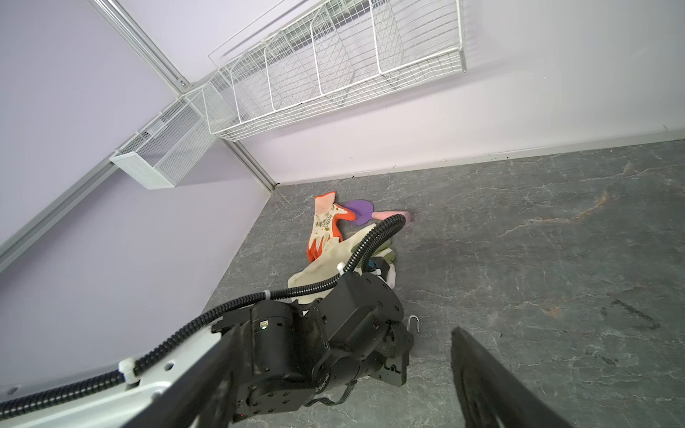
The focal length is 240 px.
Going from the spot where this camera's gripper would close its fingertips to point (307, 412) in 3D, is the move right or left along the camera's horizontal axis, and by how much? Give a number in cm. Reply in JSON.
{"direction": "left", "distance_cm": 6.6}

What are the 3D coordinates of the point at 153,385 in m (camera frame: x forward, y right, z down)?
(0.183, -0.147, 0.128)

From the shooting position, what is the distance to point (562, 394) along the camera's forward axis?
0.290 meters

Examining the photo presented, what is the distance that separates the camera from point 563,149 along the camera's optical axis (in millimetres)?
479

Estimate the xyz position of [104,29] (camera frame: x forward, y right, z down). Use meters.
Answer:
(0.593, -0.600, -0.408)

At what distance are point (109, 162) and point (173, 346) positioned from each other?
1.920ft

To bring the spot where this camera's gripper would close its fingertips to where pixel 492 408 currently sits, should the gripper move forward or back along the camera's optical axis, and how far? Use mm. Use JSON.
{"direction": "back", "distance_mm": 28}

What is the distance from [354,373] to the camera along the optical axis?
258mm

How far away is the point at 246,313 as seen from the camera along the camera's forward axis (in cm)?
23.7

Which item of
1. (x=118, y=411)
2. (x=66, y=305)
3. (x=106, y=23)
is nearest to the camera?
(x=118, y=411)

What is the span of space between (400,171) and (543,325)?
0.425 meters

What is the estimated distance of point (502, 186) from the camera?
49.5 centimetres

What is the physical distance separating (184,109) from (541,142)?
2.993 feet

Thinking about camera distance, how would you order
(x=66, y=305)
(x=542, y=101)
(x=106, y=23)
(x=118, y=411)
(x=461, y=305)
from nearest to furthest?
(x=118, y=411) < (x=461, y=305) < (x=542, y=101) < (x=66, y=305) < (x=106, y=23)

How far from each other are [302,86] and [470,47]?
371 mm

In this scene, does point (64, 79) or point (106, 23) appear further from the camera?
point (106, 23)

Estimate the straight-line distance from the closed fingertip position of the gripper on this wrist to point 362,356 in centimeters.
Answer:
16.1

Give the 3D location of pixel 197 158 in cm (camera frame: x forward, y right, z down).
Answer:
(60.6, -37.8, -11.4)

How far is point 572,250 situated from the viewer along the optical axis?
0.374m

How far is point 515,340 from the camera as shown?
0.340 metres

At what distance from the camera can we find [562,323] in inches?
12.94

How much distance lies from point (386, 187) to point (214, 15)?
55.4 cm

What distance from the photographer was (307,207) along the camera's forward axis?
0.758 meters

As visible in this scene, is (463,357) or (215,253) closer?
(463,357)

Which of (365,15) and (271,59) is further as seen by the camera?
(271,59)

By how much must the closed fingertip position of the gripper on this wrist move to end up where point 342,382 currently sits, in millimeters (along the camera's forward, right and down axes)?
(153, -3, 119)

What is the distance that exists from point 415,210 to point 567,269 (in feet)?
0.896
